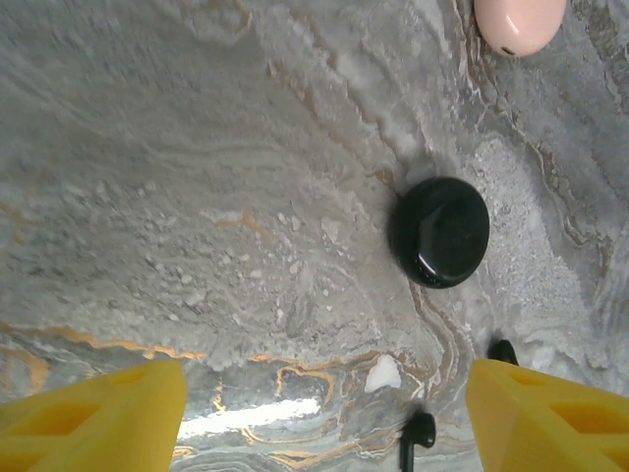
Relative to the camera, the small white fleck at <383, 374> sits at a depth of 18cm.
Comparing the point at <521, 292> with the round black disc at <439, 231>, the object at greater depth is the point at <521, 292>.
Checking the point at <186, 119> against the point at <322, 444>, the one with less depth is the point at <186, 119>.
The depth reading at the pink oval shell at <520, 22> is 17cm.
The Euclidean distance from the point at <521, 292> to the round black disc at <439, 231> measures 10cm.
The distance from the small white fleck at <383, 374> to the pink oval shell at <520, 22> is 17cm.
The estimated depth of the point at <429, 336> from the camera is 19cm.
